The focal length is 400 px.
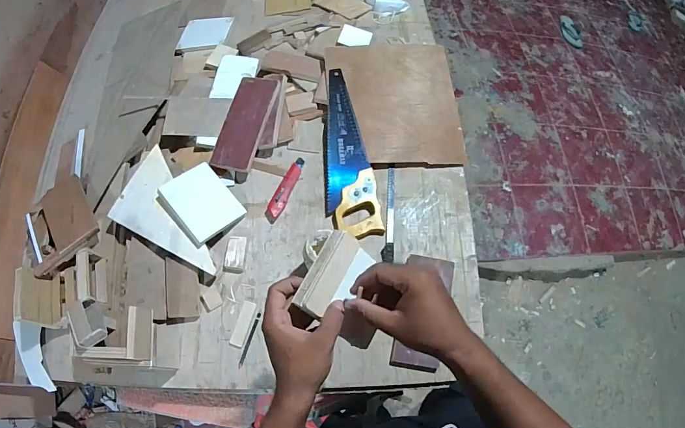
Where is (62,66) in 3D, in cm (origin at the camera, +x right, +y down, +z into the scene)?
(-124.9, -74.5, 141.8)

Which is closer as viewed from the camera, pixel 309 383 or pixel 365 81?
pixel 309 383

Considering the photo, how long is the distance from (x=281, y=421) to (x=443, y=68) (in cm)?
86.3

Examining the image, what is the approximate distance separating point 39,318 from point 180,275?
14.05 inches

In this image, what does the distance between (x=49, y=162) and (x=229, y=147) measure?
604 millimetres

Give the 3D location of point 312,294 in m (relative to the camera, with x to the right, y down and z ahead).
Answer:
(-0.032, 0.086, 0.422)

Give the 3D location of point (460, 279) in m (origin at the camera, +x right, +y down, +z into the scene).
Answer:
(0.237, 0.127, 0.775)

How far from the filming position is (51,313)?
2.335ft

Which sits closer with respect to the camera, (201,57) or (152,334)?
(152,334)

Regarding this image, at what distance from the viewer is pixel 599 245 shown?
141.1 centimetres

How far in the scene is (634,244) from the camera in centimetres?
141.5

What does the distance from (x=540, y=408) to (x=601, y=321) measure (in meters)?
1.374

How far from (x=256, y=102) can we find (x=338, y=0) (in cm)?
48.8

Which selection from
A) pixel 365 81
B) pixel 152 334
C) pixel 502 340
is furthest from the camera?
pixel 502 340

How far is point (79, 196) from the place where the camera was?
0.806 meters

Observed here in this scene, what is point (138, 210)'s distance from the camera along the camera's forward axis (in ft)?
2.515

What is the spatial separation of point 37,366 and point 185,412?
40.2cm

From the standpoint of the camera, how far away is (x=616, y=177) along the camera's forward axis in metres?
1.519

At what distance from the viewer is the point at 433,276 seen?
0.390 m

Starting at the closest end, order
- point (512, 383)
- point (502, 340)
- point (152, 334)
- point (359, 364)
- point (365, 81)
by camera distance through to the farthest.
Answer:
point (512, 383), point (152, 334), point (359, 364), point (365, 81), point (502, 340)

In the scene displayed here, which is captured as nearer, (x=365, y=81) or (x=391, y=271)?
(x=391, y=271)

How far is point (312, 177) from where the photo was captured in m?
0.869

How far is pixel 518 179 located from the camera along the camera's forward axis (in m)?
1.506
